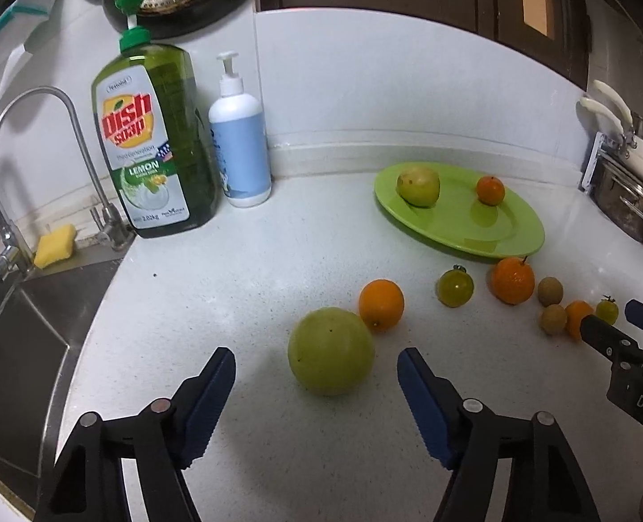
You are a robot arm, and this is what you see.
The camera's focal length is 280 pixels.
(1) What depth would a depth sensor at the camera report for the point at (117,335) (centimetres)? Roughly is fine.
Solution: It's about 18 cm away.
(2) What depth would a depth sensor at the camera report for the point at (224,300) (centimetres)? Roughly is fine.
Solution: It's about 21 cm away.
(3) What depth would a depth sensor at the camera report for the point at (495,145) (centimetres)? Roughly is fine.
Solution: It's about 39 cm away.
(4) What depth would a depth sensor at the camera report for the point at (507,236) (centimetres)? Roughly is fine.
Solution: It's about 26 cm away.
